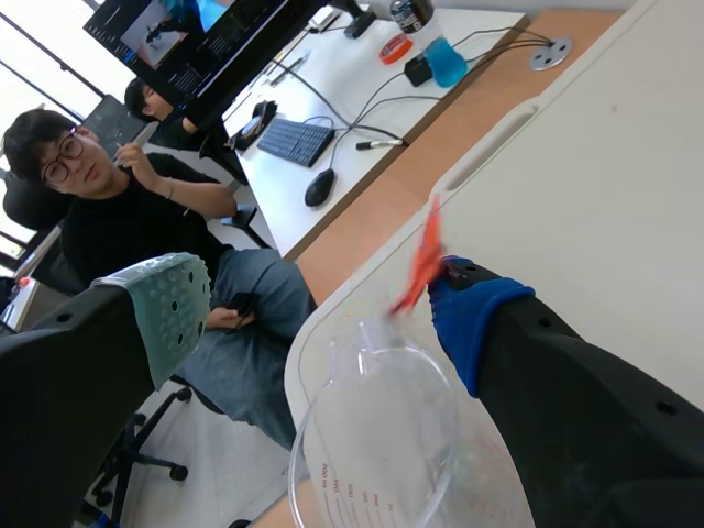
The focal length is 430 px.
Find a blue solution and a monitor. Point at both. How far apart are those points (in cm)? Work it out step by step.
Blue solution: at (448, 66), depth: about 84.4 cm
Monitor: at (196, 50), depth: about 112.1 cm
Gap across the image: about 62.7 cm
Depth gap = 112.1 - 84.4 = 27.7 cm
Distance = sqrt(gap across the image^2 + depth gap^2) = sqrt(62.7^2 + 27.7^2) = 68.5 cm
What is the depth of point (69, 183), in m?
1.044
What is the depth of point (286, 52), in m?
1.739
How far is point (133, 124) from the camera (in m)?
2.952
